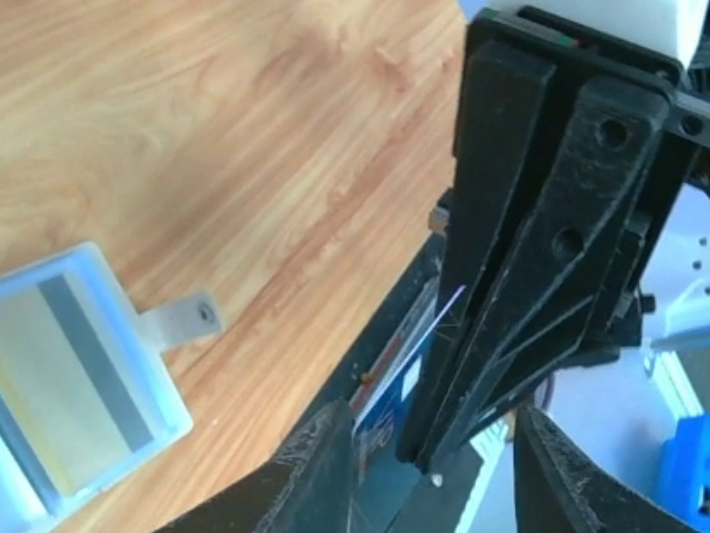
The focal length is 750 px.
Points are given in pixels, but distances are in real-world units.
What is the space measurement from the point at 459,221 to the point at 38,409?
8.10 inches

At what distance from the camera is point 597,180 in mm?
195

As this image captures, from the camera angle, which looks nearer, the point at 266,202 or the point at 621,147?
the point at 621,147

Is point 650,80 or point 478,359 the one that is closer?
point 650,80

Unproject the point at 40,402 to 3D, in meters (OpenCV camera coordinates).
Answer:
(-0.130, 0.057, 0.323)

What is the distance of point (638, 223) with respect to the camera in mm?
223

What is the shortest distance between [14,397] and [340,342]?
0.680ft

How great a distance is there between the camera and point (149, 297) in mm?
386

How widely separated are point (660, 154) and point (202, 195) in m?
0.275

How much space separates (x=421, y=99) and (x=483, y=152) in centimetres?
42.3

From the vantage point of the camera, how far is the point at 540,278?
0.676ft

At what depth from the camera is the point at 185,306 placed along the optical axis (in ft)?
1.190

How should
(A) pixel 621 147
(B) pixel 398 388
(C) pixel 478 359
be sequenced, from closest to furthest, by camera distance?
(A) pixel 621 147, (C) pixel 478 359, (B) pixel 398 388

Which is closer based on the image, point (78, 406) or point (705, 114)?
point (705, 114)

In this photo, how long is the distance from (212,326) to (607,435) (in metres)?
0.499

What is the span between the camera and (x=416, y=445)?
21.9 cm

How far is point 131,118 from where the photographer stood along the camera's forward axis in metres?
0.408

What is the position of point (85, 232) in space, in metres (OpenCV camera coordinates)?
(-0.126, -0.015, 0.372)

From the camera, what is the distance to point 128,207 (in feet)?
1.285

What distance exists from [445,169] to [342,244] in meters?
0.158

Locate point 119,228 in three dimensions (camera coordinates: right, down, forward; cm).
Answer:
(-11.5, -1.8, 38.5)

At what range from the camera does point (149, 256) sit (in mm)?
393

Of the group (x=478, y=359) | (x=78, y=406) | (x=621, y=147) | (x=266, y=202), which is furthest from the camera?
(x=266, y=202)
